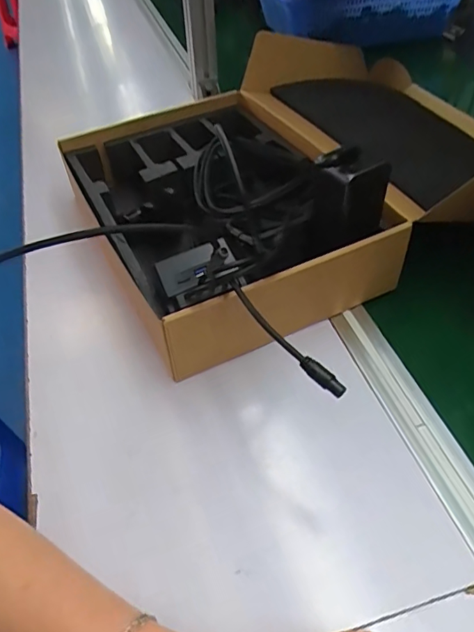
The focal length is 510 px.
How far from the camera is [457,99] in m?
1.087

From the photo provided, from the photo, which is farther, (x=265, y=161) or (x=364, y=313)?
(x=265, y=161)

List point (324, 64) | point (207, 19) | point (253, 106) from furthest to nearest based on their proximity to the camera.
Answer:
point (207, 19) > point (324, 64) > point (253, 106)

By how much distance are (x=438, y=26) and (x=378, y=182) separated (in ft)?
2.564

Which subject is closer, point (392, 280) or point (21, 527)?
point (21, 527)

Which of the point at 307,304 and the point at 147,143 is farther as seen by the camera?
the point at 147,143

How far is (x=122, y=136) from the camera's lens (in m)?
0.638

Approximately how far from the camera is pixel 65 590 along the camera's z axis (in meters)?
0.293

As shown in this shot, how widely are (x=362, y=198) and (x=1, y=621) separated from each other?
0.419 meters

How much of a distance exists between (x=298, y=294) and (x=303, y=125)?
1.421ft

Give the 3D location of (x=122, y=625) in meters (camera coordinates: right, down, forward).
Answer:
(-0.065, 0.176, 0.291)

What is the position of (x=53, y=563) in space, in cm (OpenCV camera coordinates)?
(-11.0, 14.9, 30.6)

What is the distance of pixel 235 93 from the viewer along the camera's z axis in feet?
2.324

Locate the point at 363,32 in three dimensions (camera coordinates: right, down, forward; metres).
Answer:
(0.252, -0.564, 1.006)

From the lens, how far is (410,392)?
467 mm

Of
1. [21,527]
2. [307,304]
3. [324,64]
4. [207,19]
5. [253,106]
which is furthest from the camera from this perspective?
[207,19]

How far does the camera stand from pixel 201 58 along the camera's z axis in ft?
3.087

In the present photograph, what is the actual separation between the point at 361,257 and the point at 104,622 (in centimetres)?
35.3

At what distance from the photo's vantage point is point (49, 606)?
0.283 m

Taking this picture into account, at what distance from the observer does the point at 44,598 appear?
0.285 metres

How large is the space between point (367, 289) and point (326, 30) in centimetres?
71.6

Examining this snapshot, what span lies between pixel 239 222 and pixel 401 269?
172mm

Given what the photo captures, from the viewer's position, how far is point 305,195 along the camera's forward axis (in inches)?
21.12
